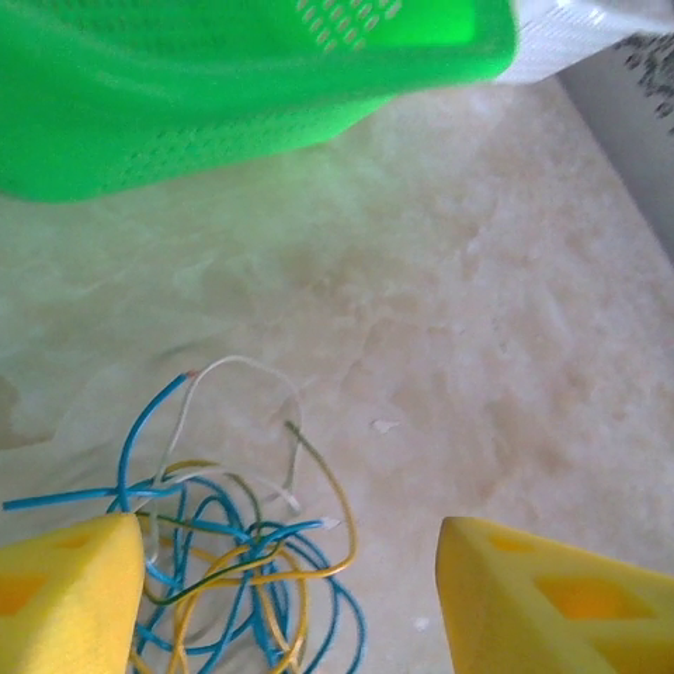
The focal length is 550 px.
alignment move for the green basket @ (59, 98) (centimetres)? Digits only. Positive means right and down.
Answer: (-4.5, -6.8)
Along the gripper's forward direction, how far do the fingertips have left to the green basket (centimetres)? Digits only.
Answer: 4.6
